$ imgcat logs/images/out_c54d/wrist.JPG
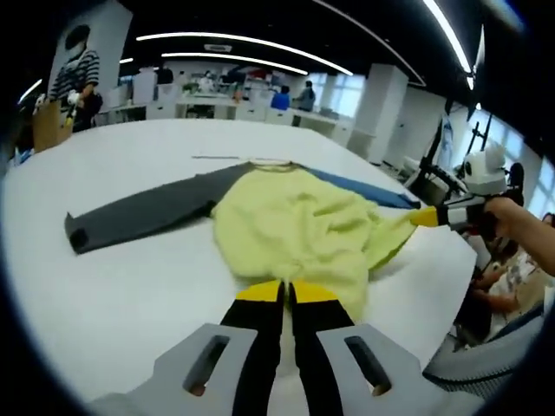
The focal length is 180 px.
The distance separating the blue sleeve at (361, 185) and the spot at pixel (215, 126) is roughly 25.9 inches.
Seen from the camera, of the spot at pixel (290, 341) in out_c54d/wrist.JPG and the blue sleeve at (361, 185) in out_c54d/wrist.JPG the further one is the blue sleeve at (361, 185) in out_c54d/wrist.JPG.
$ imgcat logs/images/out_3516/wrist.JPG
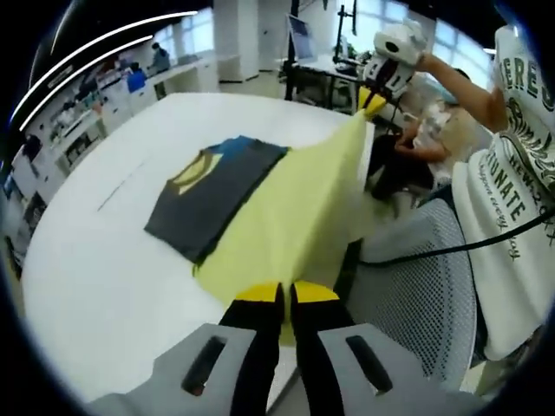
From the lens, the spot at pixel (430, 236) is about 5.5 inches away.
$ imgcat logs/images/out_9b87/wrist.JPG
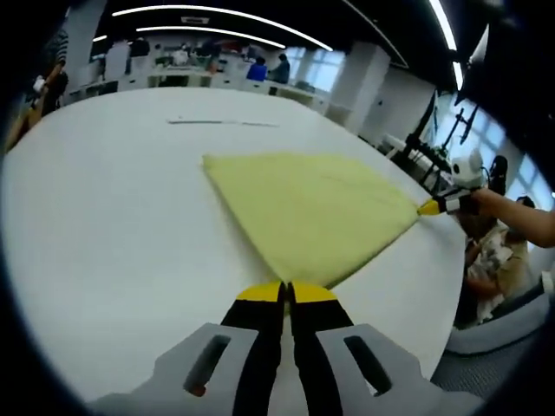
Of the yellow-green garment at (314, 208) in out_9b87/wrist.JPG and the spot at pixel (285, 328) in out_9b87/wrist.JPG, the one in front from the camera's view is the spot at pixel (285, 328) in out_9b87/wrist.JPG.
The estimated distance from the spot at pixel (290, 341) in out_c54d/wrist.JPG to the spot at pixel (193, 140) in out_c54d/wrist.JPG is 24.0 inches.
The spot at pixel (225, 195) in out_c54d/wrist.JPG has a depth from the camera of 11.9 inches.
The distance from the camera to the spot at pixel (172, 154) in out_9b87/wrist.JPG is 9.1 inches.
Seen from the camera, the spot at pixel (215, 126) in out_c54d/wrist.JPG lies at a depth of 29.1 inches.
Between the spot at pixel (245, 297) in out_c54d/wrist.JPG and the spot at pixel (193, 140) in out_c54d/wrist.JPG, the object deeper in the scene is the spot at pixel (193, 140) in out_c54d/wrist.JPG.
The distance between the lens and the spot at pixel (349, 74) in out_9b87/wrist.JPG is 126.0 inches.
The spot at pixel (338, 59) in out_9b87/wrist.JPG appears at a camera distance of 144.0 inches.
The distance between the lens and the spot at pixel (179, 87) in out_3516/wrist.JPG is 89.8 inches.
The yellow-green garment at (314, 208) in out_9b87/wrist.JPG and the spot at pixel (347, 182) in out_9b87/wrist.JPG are 4.9 inches apart.
